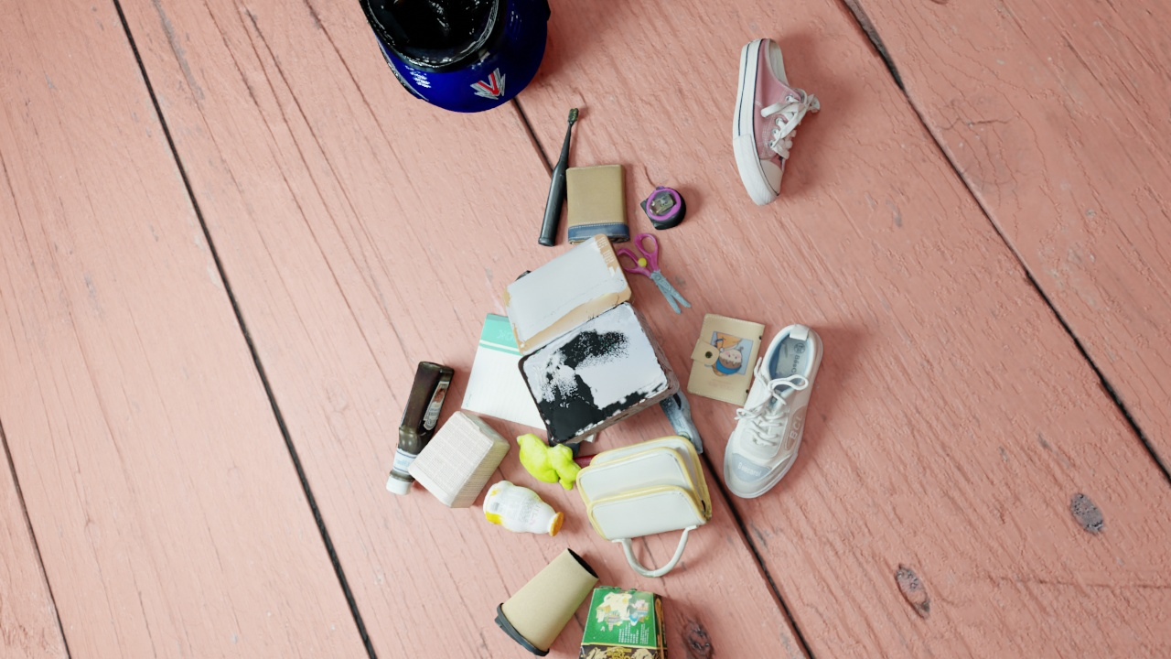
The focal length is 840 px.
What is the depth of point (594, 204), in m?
1.207
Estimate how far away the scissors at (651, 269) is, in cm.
119.5
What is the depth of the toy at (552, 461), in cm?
117.7
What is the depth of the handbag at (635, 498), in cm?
110.9
